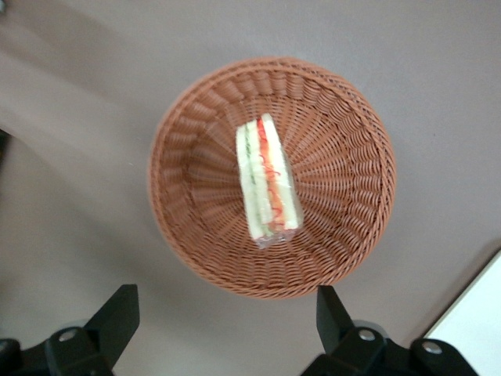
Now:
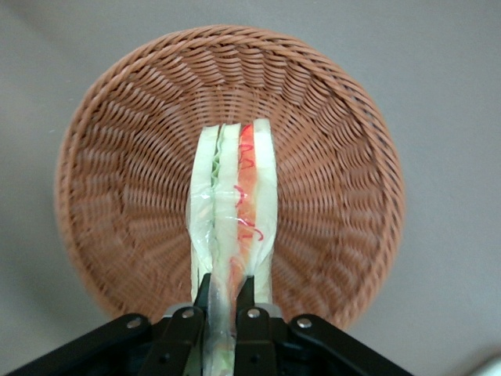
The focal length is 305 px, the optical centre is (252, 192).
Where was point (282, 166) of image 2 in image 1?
[300, 145]
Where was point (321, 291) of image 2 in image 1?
[350, 228]
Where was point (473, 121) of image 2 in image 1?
[435, 74]
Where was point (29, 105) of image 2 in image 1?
[111, 150]
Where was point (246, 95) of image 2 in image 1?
[262, 102]
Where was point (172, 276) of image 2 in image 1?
[240, 244]
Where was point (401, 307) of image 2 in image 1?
[417, 227]
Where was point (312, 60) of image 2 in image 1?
[303, 68]
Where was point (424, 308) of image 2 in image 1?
[434, 224]
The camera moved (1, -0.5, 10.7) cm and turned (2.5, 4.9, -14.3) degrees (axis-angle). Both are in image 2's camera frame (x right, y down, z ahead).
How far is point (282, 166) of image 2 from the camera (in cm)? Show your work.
In image 1: (300, 145)
Lens distortion: small
With the camera's turn undone = (300, 145) rotated by (-2.5, -4.9, 14.3) degrees = (282, 169)
Shift in y = 169 - 166 = 3 px, too small to triangulate
Depth: about 28.2 cm
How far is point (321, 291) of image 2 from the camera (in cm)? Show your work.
In image 1: (350, 228)
Lens distortion: small
With the camera's turn undone = (350, 228) rotated by (-2.5, -4.9, 14.3) degrees = (310, 260)
Shift in y = 260 - 291 = -31 px
Pixels from centre = 260 - 192 = 68 px
Depth = (focal length * move down - pixels from centre * move ahead) / shift = (305 * (-0.5) - 68 * 10.7) / (-31) = (-152.5 - 727.6) / (-31) = -880.1 / (-31) = 28.4 cm
